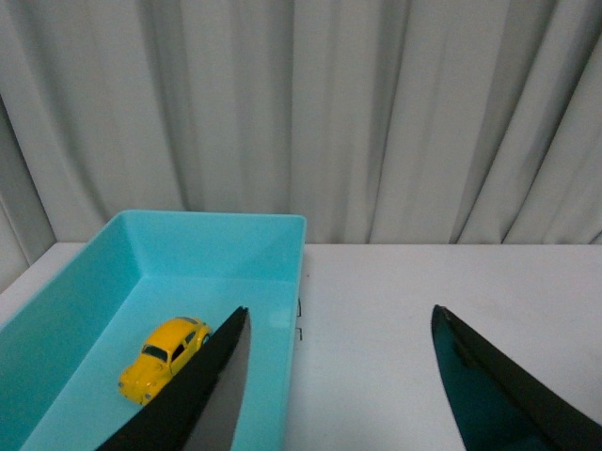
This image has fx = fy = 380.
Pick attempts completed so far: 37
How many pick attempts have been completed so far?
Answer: 37 pick attempts
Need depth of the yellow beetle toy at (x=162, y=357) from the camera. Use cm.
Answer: 35.6 cm or so.
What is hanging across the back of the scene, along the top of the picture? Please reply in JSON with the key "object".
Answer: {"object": "curtain"}
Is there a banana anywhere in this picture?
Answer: No, there is no banana in view.
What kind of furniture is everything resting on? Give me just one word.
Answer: Table
